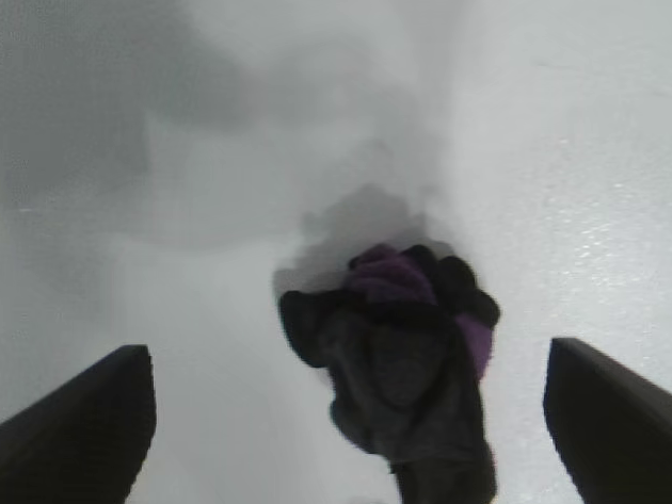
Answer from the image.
**Question:** Pixel (66, 359) is how far from the camera in cm?
**Answer:** 21.9 cm.

**Question:** what depth is pixel (288, 253) at
I need it in cm.
**Answer:** 19.8 cm.

**Question:** Is pixel (104, 396) nearer to the point the photo was taken from than pixel (120, 173)?
**Answer:** Yes.

